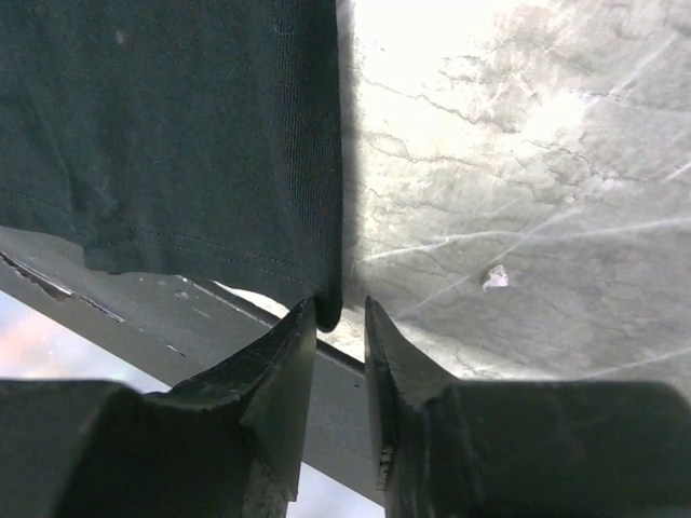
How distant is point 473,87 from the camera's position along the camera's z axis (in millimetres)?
96

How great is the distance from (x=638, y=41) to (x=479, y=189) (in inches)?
1.74

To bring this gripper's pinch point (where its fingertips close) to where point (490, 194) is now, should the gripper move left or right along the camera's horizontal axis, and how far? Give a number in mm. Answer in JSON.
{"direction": "right", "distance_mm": 41}

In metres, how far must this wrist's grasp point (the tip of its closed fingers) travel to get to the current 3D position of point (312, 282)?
0.013

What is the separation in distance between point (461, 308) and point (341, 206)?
0.051 m

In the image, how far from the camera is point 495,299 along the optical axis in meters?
0.131

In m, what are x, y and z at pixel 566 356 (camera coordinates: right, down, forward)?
(0.067, 0.032, 0.133)

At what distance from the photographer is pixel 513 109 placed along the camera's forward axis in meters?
0.095

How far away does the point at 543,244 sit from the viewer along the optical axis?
0.113 meters

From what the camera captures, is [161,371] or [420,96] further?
[161,371]

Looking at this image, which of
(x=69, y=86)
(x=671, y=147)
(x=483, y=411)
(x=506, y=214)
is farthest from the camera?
(x=69, y=86)

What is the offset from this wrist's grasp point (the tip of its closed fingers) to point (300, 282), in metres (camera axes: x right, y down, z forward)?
(-0.014, -0.009, 0.002)

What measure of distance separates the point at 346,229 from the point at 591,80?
3.05 inches

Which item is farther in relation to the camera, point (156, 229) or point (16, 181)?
point (16, 181)

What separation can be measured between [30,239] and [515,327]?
24.3cm

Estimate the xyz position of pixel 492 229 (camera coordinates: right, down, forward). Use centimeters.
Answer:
(3.8, -0.8, 11.6)

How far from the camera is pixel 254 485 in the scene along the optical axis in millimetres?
71

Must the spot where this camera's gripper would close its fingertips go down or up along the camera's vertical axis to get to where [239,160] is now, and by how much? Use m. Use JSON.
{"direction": "up", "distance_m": 0.049}

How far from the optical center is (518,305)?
0.128 metres

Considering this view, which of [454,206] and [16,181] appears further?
[16,181]

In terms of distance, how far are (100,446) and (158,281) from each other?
7.29 inches

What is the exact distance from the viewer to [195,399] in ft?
0.207

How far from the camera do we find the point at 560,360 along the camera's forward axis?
13.5 centimetres

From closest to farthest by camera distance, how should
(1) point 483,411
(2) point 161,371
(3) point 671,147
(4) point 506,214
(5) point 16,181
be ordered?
(1) point 483,411 → (3) point 671,147 → (4) point 506,214 → (5) point 16,181 → (2) point 161,371

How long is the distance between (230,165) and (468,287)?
3.32 inches

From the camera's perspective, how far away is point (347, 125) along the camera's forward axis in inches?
4.50

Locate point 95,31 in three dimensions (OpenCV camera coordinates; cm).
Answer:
(-7.6, -6.6, 12.3)
